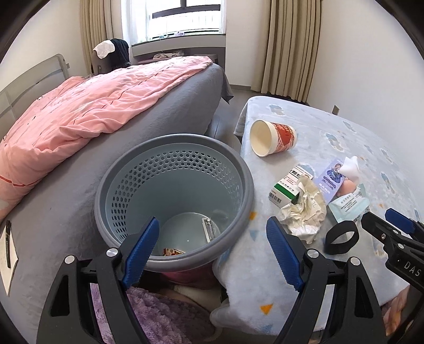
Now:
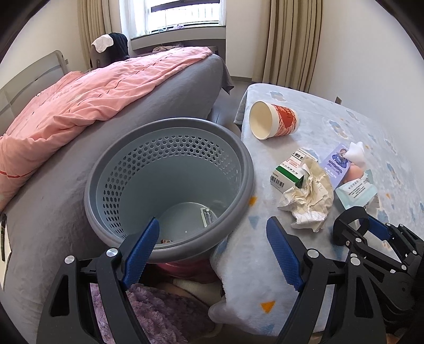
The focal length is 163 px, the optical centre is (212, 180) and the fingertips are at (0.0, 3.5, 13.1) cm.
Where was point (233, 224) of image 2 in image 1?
[236, 237]
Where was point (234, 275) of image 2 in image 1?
[237, 281]
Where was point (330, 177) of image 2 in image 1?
[323, 193]
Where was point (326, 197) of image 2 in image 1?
[319, 212]
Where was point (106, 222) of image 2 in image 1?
[116, 233]
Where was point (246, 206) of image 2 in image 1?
[247, 220]
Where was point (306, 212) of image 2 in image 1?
[300, 226]
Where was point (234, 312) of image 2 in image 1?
[237, 315]
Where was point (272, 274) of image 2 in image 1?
[271, 281]
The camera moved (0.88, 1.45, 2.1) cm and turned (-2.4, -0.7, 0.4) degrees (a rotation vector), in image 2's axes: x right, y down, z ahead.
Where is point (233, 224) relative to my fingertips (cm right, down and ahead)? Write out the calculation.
Match in image 1: (236, 237)
Lens distortion: small
Corrected for the turn = (236, 237) rotated by (2.4, 0.7, -0.4) degrees = (238, 229)
Disparity in x = 238 - 233 = 5 px, too small to triangulate
Depth by eye: about 17.5 cm
Right of the camera: about 2.3 cm
Down from the camera: about 4.9 cm
From the fingertips = (right, down, depth) - fingertips = (2.3, 4.9, 17.5) - (0.0, 3.5, 13.1) = (2.3, 1.4, 4.4) cm
Would the fingertips close on that exact spot? no
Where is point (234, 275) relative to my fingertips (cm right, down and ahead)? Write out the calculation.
Match in image 1: (237, 281)
Lens distortion: too large to triangulate
Depth by eye: about 15.0 cm
Right of the camera: about 2.3 cm
Down from the camera: about 10.0 cm
From the fingertips = (right, down, depth) - fingertips = (2.3, 10.0, 15.0) - (0.0, 3.5, 13.1) = (2.3, 6.5, 1.9) cm
Would the fingertips close on that exact spot? no
